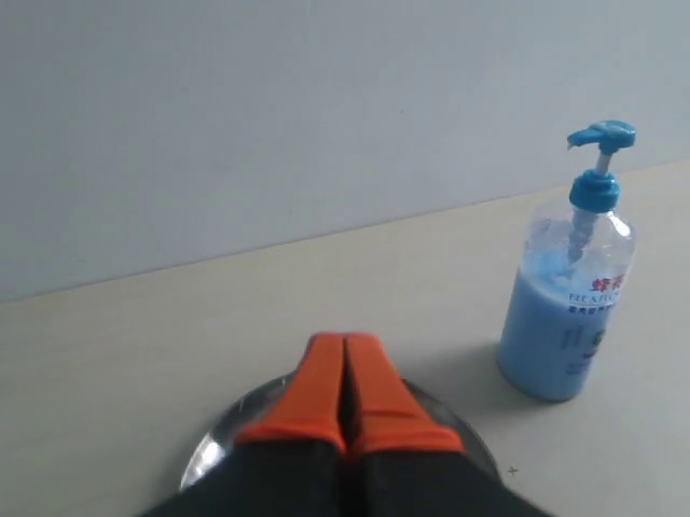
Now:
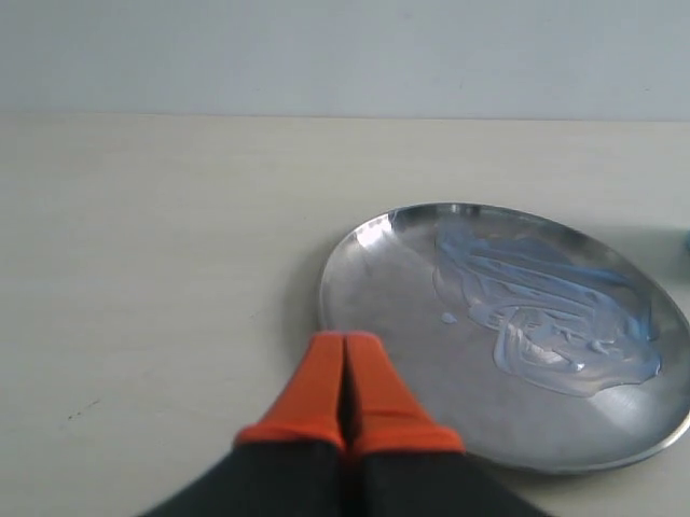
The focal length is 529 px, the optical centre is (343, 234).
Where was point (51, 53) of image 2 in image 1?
out of view
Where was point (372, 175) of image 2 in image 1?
[218, 342]
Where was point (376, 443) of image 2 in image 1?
on the gripper
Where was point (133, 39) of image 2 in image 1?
out of view
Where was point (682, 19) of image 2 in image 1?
[469, 128]
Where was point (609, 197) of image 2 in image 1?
[433, 317]
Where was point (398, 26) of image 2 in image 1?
[218, 180]
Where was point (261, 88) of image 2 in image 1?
[89, 260]
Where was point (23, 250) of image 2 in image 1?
out of view
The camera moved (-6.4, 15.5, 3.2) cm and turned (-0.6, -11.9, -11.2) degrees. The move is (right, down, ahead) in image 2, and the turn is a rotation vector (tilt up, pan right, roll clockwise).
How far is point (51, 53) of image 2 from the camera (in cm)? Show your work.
Same point in image 1: out of view, so can't triangulate
Depth ≈ 60.4 cm
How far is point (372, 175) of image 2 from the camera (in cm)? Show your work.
Same point in image 1: (218, 342)
Lens distortion: small
Corrected for the turn = (218, 342) rotated by (0.6, 11.9, 11.2) degrees = (312, 318)
Parallax in y = 318 - 175 = 143 px
Pixels from centre = 318 - 234 = 84 px
Depth = (focal length × move down - pixels from centre × move ahead) / parallax = (529 × 15.5 - 84 × 3.2) / 143 = (8199.5 - 268.8) / 143 = 7930.7 / 143 = 55.5 cm
